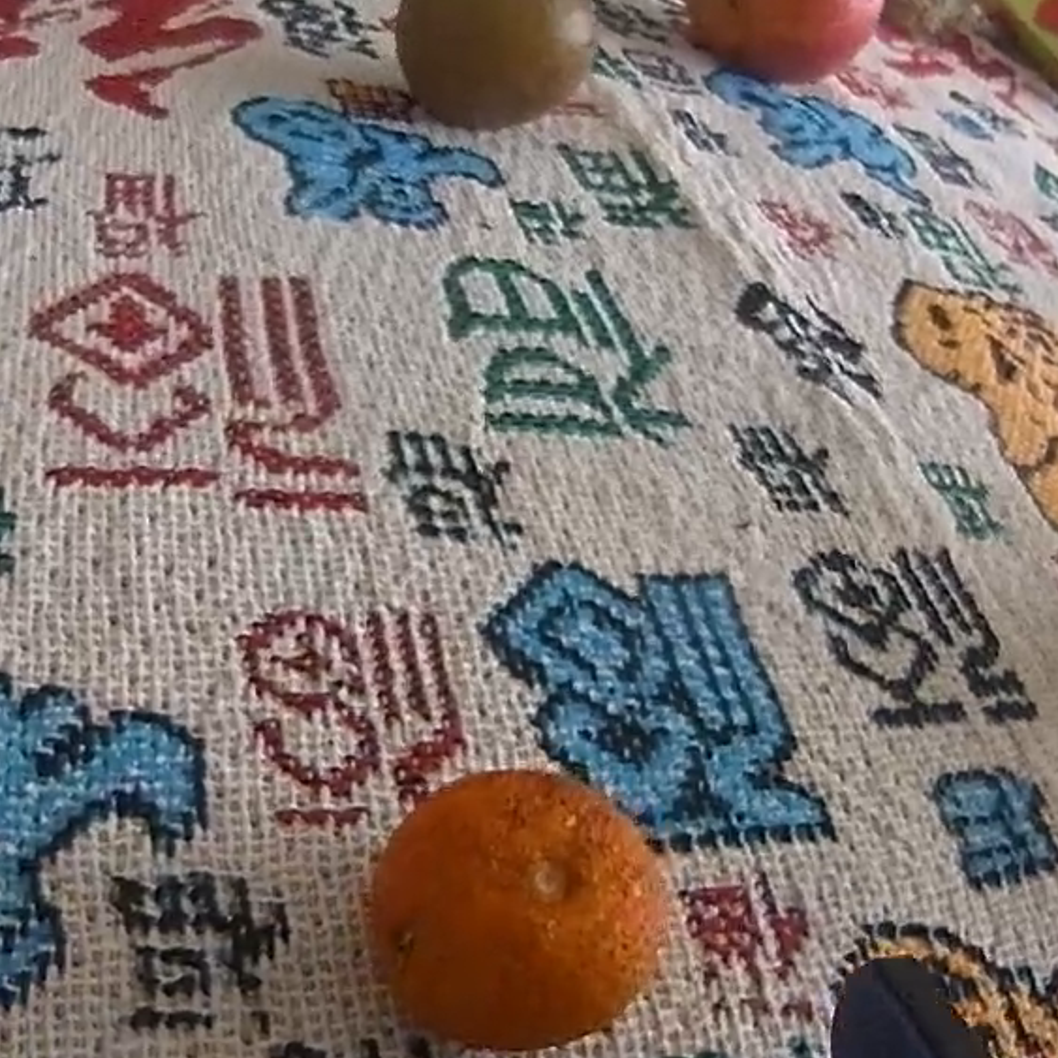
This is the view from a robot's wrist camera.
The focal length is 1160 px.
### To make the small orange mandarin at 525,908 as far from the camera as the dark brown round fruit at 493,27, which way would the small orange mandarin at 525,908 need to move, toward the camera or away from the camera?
away from the camera

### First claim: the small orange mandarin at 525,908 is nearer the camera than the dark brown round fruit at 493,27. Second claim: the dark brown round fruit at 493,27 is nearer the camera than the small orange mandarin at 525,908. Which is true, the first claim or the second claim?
the first claim

